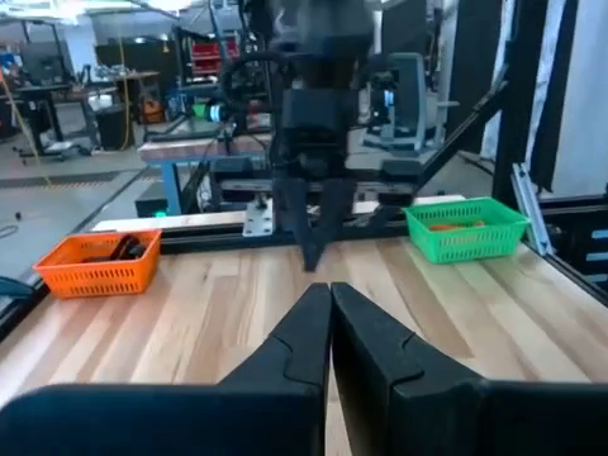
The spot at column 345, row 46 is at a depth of 0.3 m.
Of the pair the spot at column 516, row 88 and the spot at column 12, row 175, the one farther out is the spot at column 12, row 175.
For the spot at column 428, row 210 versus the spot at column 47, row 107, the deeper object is the spot at column 47, row 107.
